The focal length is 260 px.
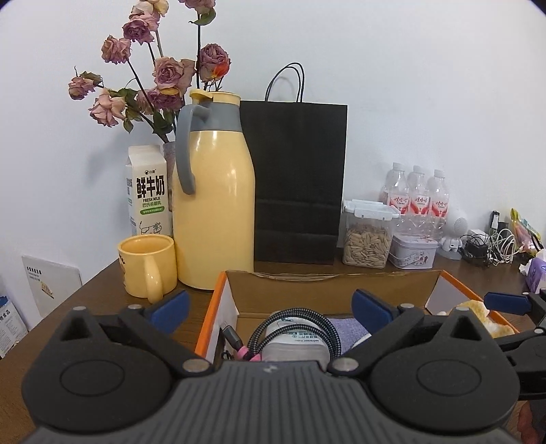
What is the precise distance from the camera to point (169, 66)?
1.117ft

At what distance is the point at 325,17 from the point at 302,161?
0.422m

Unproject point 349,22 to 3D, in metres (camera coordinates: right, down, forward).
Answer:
(0.205, -0.538, 0.480)

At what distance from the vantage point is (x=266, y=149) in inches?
19.34

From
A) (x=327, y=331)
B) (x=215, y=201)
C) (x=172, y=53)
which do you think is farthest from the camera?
(x=172, y=53)

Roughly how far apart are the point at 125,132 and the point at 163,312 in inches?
26.31

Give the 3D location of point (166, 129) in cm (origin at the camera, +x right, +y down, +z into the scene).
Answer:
(-21.7, -20.3, 46.9)

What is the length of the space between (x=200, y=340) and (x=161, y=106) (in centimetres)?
39.2

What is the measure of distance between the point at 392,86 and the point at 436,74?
16.5 centimetres

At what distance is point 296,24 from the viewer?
19.36 inches

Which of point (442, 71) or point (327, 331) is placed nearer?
point (327, 331)

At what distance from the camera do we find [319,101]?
551mm

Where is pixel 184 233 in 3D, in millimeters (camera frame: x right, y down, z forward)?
(-135, 8, 381)

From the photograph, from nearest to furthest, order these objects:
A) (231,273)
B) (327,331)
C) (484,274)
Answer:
(327,331) → (231,273) → (484,274)

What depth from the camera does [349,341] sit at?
0.247 metres

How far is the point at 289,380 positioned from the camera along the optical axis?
54mm

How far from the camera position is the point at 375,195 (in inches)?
23.83

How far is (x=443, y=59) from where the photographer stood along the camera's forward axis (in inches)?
18.96

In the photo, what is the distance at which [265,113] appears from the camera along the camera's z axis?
474 mm

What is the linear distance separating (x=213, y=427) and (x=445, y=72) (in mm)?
833

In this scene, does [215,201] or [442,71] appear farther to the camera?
[442,71]

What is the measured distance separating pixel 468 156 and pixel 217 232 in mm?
711

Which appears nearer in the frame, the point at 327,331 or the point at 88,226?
the point at 327,331
